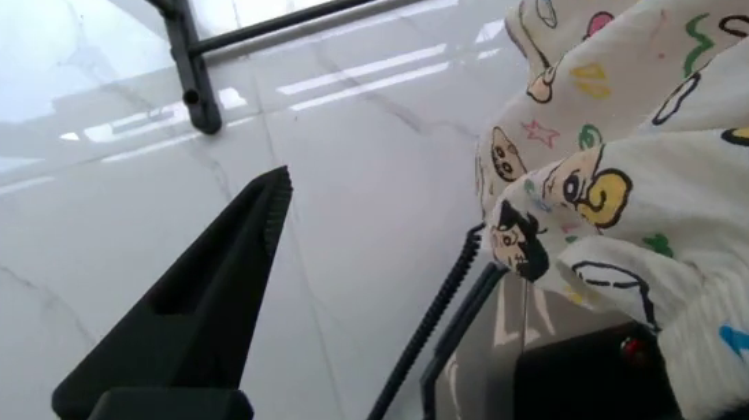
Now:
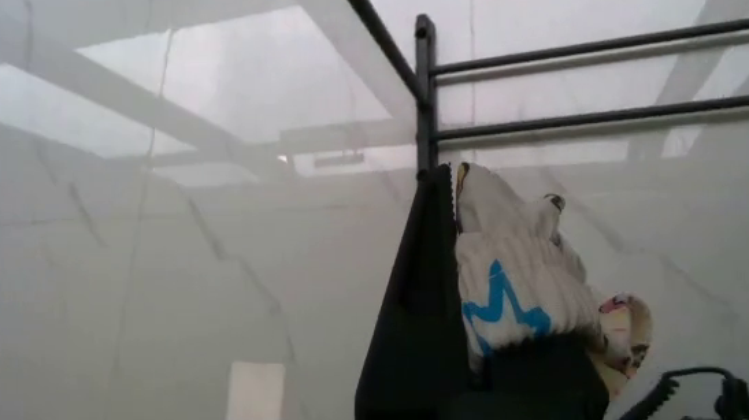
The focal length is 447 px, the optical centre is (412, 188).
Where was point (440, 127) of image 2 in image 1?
[200, 37]
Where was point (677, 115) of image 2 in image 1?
out of view
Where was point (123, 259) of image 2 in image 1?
out of view
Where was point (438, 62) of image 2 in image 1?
out of view
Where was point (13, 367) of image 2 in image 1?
out of view
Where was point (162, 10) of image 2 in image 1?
out of view
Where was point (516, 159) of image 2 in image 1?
[297, 57]
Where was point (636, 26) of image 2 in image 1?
out of view
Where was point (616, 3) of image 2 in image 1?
out of view
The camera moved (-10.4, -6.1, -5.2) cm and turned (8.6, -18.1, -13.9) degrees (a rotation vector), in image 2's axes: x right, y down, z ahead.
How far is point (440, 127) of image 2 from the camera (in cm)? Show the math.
In image 1: (200, 37)
Lens distortion: small
With the camera's turn undone = (200, 37) rotated by (-8.6, 18.1, 13.9) degrees = (388, 92)
Shift in x = 388 - 440 = -52 px
Pixels from centre = 388 - 412 = -24 px
Depth = (focal length × move right - pixels from centre × move ahead) / shift = (447 × (-10.4) - (-24) × (-5.2)) / (-52) = (-4648.8 - 124.8) / (-52) = -4773.6 / (-52) = 91.8 cm
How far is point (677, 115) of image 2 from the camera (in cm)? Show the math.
In image 1: out of view, so can't triangulate
Estimated depth ≈ 78.7 cm
